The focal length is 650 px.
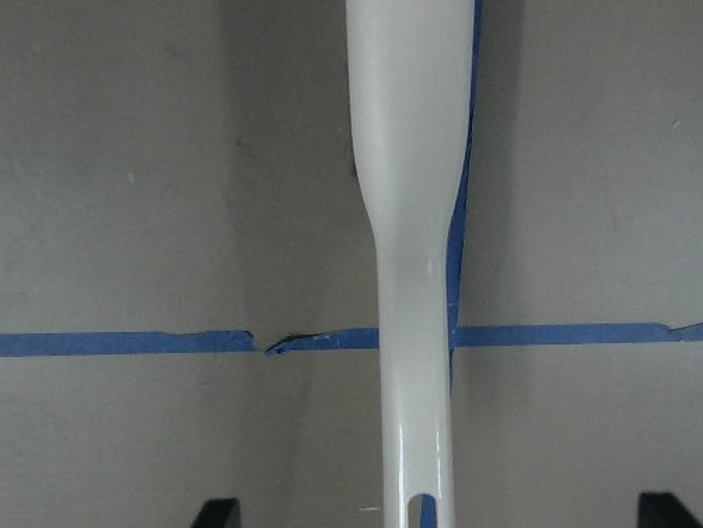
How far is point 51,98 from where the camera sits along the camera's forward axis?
0.241 meters

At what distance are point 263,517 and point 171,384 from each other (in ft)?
0.266

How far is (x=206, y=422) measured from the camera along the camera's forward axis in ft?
0.946

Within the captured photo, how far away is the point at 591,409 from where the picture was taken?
305 mm

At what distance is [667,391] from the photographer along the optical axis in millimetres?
306

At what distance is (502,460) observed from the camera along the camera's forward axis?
0.310 meters

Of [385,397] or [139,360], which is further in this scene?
[139,360]

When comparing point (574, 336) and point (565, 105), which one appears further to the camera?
point (574, 336)

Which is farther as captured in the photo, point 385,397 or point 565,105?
point 565,105

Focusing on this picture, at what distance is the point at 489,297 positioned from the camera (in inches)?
11.09

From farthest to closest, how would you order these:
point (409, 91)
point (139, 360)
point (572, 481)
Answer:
point (572, 481)
point (139, 360)
point (409, 91)

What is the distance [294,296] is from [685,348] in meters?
0.187

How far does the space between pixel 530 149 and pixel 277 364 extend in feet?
0.461

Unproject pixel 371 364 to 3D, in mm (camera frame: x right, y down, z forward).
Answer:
(9, 45, 287)

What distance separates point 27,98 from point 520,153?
0.614ft

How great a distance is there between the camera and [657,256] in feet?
0.928

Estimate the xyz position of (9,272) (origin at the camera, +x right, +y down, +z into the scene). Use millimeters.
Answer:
(-133, 3, 260)

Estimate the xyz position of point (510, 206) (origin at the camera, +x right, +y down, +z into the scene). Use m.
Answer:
(0.067, -0.024, 0.269)

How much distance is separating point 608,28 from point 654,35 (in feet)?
0.066

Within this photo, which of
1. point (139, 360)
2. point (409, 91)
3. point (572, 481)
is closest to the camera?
point (409, 91)

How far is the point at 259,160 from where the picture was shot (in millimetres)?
254

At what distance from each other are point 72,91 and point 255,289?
0.100m

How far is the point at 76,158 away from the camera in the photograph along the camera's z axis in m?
0.248
